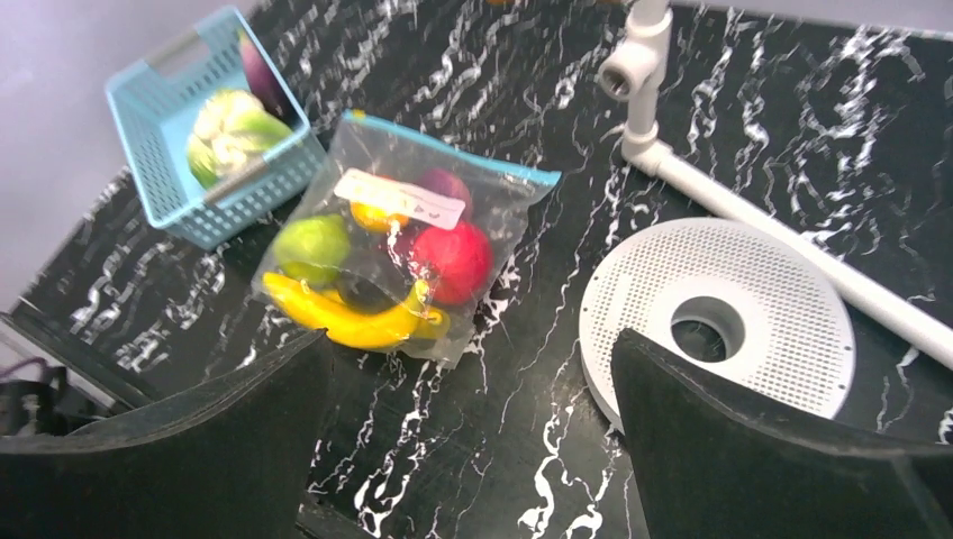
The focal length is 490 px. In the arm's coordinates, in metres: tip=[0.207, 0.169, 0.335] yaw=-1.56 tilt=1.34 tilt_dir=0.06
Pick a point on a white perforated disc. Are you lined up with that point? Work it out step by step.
White perforated disc: pixel (699, 270)
Spot straight below the gripper: (555, 454)
Gap right in the picture ~ 0.135 m
Gap up in the picture ~ 0.132 m
Picture right, in the arm's axes = (cos(yaw), sin(yaw)) = (cos(-1.56), sin(-1.56)) = (0.011, -1.000)
Picture up, in the arm's axes = (-sin(yaw), cos(yaw)) = (1.000, 0.011)
Move = gap right * picture right + gap up * picture up = 0.135 * (0.011, -1.000) + 0.132 * (1.000, 0.011) = (0.133, -0.134) m
Target = tip + move = (0.207, 0.169) + (0.133, -0.134) = (0.340, 0.035) m
Distance to move = sqrt(0.133**2 + (-0.134)**2) = 0.189 m
Lined up (within 0.02 m)? 0.189 >= 0.02, so no
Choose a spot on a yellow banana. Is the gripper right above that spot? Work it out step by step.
Yellow banana: pixel (372, 331)
Spot straight below the gripper: (555, 454)
Gap right in the picture ~ -0.152 m
Gap up in the picture ~ 0.105 m
Picture right, in the arm's axes = (cos(yaw), sin(yaw)) = (cos(-1.56), sin(-1.56)) = (0.011, -1.000)
Picture up, in the arm's axes = (-sin(yaw), cos(yaw)) = (1.000, 0.011)
Move = gap right * picture right + gap up * picture up = -0.152 * (0.011, -1.000) + 0.105 * (1.000, 0.011) = (0.103, 0.153) m
Target = tip + move = (0.207, 0.169) + (0.103, 0.153) = (0.310, 0.322) m
Distance to move = sqrt(0.103**2 + 0.153**2) = 0.184 m
Lined up (within 0.02 m)? 0.184 >= 0.02, so no
